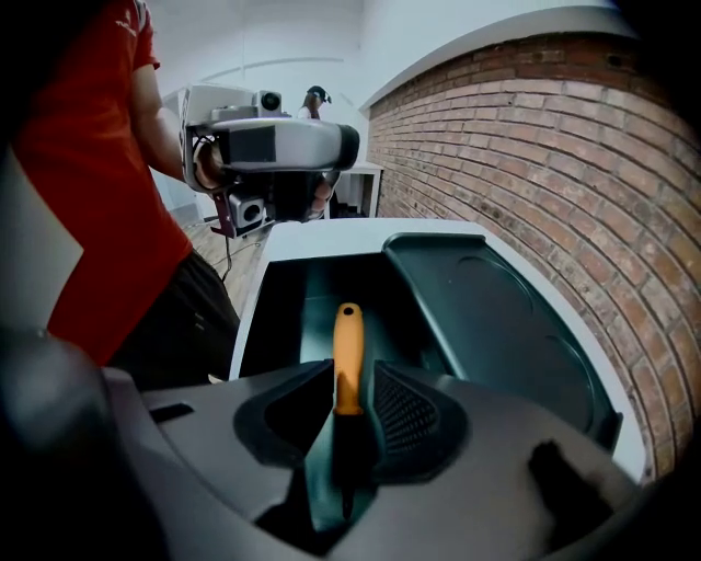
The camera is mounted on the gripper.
Q1. For this image, determine the depth of the spot at 387,194. (in mm)
A1. About 1382 millimeters.

Q2. please estimate depth for the spot at 248,254
(in mm)
A2. About 1462 millimeters.

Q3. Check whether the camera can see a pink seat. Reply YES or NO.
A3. NO.

